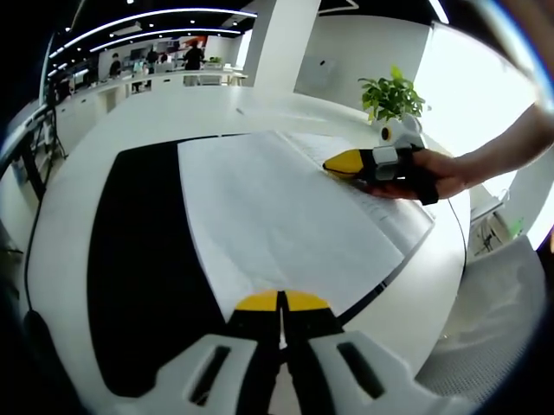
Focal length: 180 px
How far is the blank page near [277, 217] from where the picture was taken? In this image, the depth of the blank page near [277, 217] is roughly 17.5 cm.
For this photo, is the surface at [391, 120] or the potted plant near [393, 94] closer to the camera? Between the surface at [391, 120] and the potted plant near [393, 94], the lens is nearest to the surface at [391, 120].
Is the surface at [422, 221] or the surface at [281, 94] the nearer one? Checking the surface at [422, 221] against the surface at [281, 94], the one with less depth is the surface at [422, 221].
